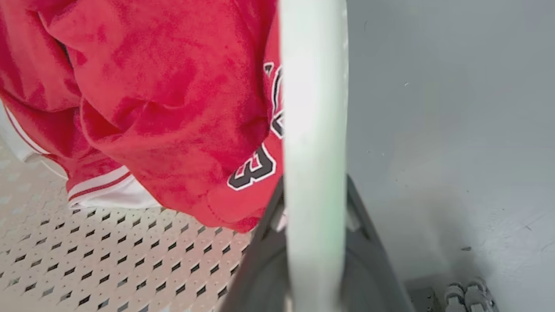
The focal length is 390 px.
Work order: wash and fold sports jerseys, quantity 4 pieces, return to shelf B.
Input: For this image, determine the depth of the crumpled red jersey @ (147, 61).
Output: It's 19.8 centimeters away.
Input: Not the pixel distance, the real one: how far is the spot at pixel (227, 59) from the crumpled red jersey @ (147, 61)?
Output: Around 4.0 centimeters.
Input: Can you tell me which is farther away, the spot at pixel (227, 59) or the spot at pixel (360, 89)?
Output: The spot at pixel (360, 89) is farther.
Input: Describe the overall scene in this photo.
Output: A crumpled red garment with striped white trim and dark lettering lies against a pale surface full of small holes. A blurry pale vertical bar runs down the middle of the view, with dark parts on either side of it near the bottom. To the right is a plain grey surface, with what looks like a pair of shoes at the bottom edge.
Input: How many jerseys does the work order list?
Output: 4 pieces
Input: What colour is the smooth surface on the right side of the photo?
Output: It is grey.
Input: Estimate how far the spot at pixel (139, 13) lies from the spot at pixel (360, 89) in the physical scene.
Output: Around 29.6 centimeters, point to point.
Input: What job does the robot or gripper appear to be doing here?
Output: It seems to be handling laundry or clothing.
